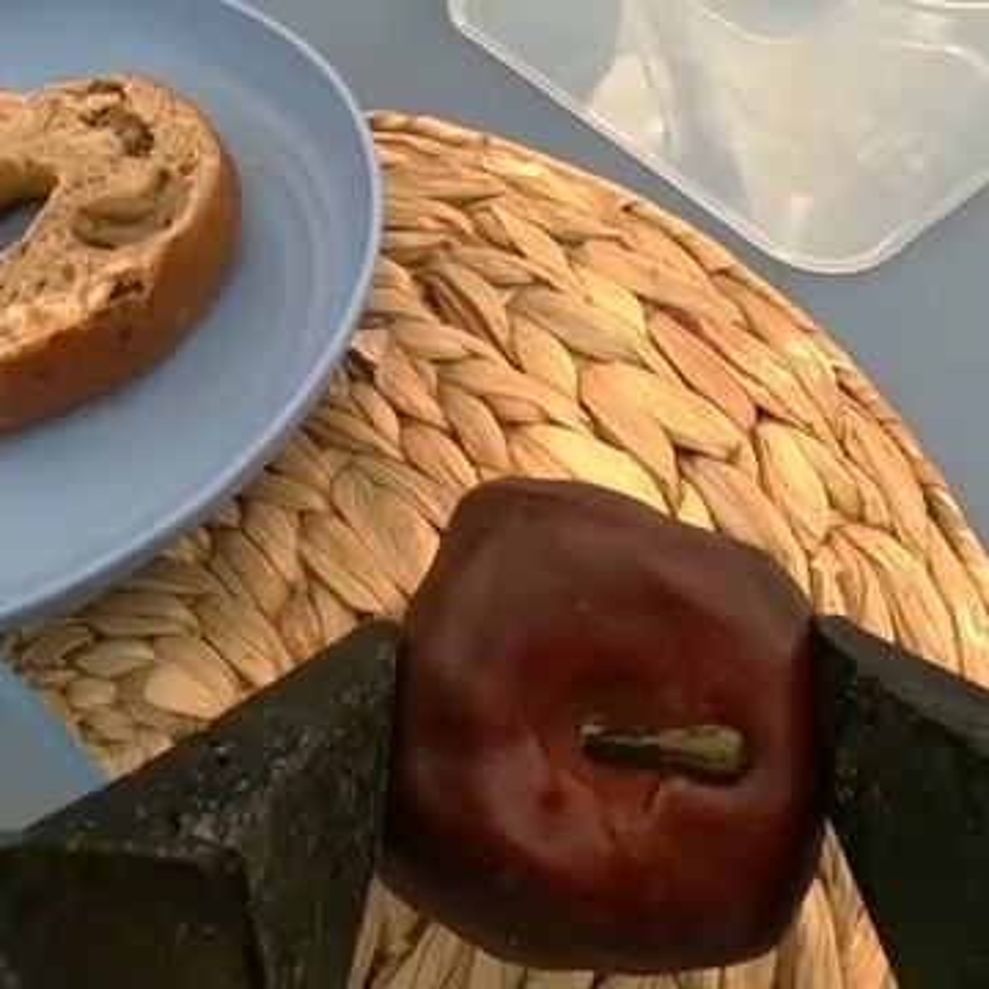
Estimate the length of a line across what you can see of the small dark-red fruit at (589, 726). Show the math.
Real span ≈ 4.5 cm
Edges: (401, 711), (817, 745)
Span in pixels = √((817 - 401)² + (745 - 711)²) = 417 px
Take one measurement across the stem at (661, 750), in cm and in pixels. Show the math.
Real span ≈ 1.7 cm
Edges: (586, 749), (748, 753)
Span in pixels = √((748 - 586)² + (753 - 749)²) = 162 px
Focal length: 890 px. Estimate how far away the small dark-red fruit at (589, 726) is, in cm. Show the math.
Distance from the camera = focal length · real span / span in pixels = 890 · 4.5 / 417 = 9.6 cm
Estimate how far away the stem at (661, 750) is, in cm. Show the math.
Distance from the camera = focal length · real span / span in pixels = 890 · 1.7 / 162 = 9.3 cm
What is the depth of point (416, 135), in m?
0.255
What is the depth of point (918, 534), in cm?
18.8
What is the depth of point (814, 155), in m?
0.261
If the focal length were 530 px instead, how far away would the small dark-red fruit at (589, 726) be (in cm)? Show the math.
Distance from the camera = focal length · real span / span in pixels = 530 · 4.5 / 417 = 5.7 cm
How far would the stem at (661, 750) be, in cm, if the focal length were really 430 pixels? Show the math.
Distance from the camera = focal length · real span / span in pixels = 430 · 1.7 / 162 = 4.5 cm
